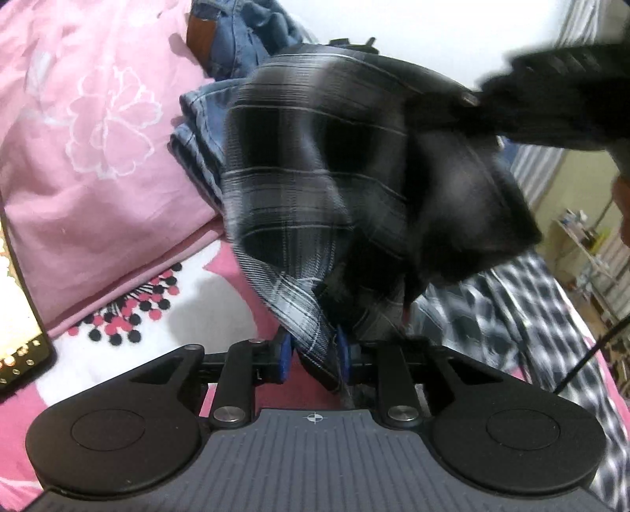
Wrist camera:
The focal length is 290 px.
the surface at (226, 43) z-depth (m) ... 0.252
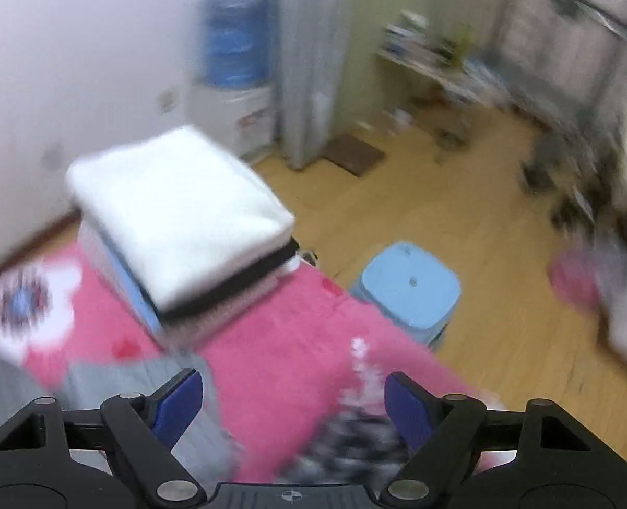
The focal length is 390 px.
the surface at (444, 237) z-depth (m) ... 1.453
